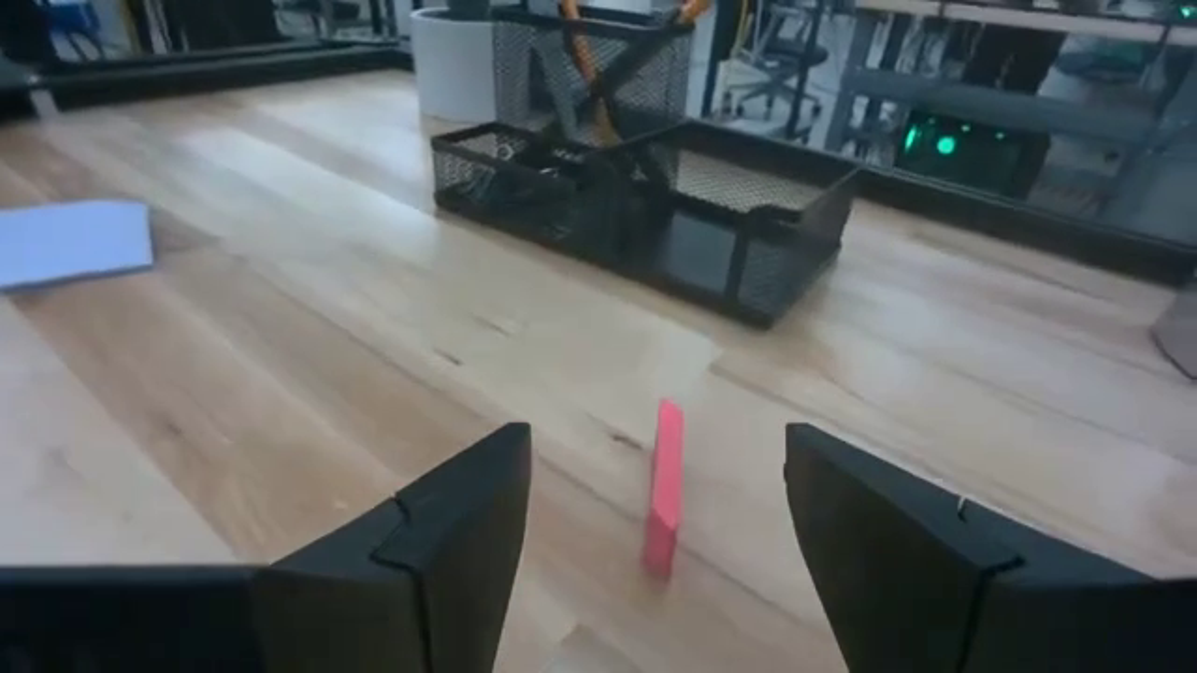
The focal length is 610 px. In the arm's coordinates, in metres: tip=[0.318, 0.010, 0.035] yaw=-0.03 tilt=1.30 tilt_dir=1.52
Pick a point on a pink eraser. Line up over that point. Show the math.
Pink eraser: pixel (663, 524)
Where the gripper would land: (622, 623)
Offset right in the picture ≈ 0.009 m
Offset up in the picture ≈ 0.017 m
Picture right, in the arm's axes = (cos(yaw), sin(yaw)) = (cos(-0.03), sin(-0.03)) = (1.000, -0.030)
Picture up, in the arm's axes = (-sin(yaw), cos(yaw)) = (0.030, 1.000)
Move = offset right · picture right + offset up · picture up = 0.009 · (1.000, -0.030) + 0.017 · (0.030, 1.000) = (0.010, 0.017) m
Target = tip + move = (0.318, 0.010) + (0.010, 0.017) = (0.328, 0.027) m
Distance to move = √(0.010² + 0.017²) = 0.01972 m
Lined up already (within 0.02 m)? 0.01972 < 0.02, so yes
